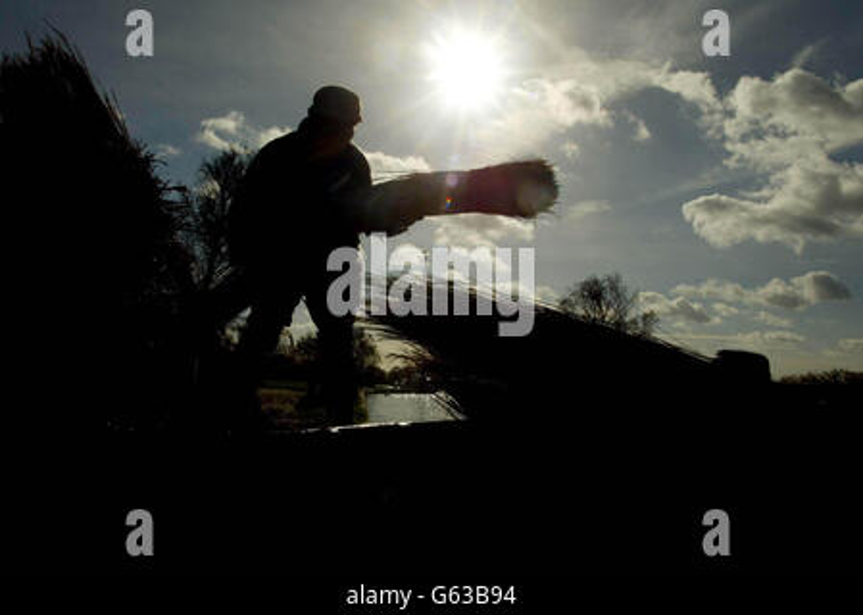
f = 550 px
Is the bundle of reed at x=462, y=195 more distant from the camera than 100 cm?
Yep

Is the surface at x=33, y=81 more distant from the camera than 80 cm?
Yep

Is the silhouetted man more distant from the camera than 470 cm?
Nope

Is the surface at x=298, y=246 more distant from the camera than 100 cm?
Yep

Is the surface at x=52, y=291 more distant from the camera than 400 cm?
Nope

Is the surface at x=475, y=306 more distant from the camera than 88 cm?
Yep

